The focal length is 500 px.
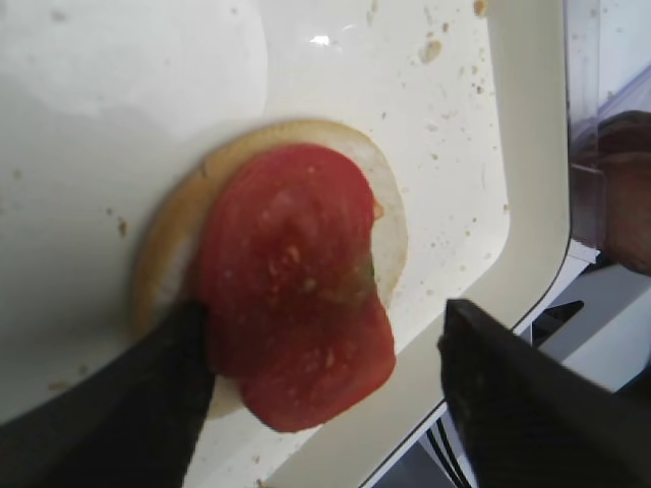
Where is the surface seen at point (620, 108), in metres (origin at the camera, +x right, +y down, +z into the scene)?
(0.148, -0.057, 0.253)

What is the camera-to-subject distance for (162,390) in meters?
0.087

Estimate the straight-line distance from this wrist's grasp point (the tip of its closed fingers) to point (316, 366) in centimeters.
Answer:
2.2

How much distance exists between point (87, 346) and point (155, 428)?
0.056 metres

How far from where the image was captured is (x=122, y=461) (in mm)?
70

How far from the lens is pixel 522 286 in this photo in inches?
8.86

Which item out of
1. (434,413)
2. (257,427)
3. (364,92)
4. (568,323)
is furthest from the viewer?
(568,323)

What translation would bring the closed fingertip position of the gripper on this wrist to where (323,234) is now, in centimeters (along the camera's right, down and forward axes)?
(-0.2, -2.4, 0.7)

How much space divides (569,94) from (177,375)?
16.2cm

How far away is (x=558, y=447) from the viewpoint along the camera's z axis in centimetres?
6.6

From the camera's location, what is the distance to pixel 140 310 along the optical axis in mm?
124

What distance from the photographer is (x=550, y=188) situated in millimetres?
208

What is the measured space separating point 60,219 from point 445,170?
0.431 ft

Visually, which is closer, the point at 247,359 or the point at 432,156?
the point at 247,359

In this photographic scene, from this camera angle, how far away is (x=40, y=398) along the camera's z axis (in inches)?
4.96

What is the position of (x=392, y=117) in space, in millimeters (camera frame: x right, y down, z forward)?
(22, -34, 164)

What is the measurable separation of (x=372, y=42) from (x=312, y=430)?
145 millimetres

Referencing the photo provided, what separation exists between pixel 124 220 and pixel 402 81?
9.5 centimetres

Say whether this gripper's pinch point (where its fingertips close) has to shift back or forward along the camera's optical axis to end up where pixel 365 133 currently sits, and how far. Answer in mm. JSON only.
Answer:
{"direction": "forward", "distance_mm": 39}

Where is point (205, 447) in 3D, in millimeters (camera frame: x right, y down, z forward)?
(-40, 75, 165)

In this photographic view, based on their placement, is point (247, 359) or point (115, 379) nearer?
point (115, 379)

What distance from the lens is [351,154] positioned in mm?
142

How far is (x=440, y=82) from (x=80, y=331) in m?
0.135

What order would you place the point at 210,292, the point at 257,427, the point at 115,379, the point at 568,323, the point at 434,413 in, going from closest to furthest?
the point at 115,379 < the point at 210,292 < the point at 257,427 < the point at 434,413 < the point at 568,323

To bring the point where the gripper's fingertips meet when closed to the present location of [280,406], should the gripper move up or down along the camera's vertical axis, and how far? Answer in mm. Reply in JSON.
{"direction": "down", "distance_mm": 24}

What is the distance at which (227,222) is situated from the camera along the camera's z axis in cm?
11.8

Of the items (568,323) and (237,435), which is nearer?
(237,435)
